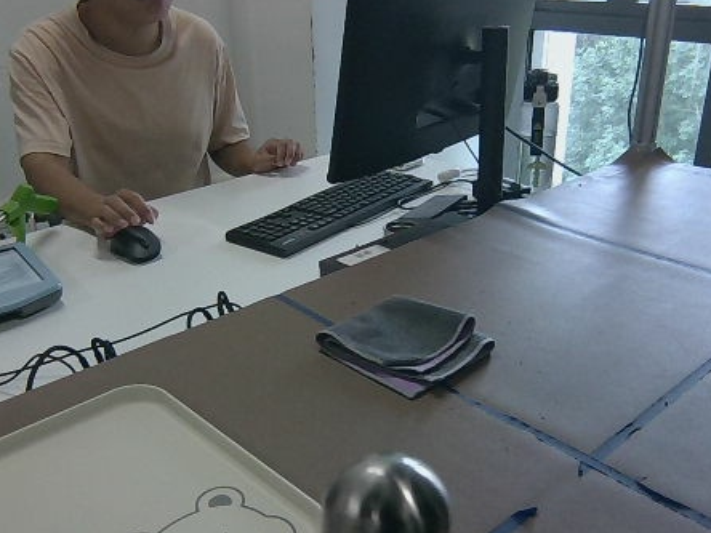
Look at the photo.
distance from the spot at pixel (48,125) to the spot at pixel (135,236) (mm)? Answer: 357 millimeters.
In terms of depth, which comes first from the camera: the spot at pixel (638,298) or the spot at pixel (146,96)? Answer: The spot at pixel (638,298).
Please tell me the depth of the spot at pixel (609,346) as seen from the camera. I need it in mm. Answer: 725 millimeters.
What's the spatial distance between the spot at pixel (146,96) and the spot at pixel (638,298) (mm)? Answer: 1066 millimeters.
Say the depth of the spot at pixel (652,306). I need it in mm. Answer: 797 millimeters.
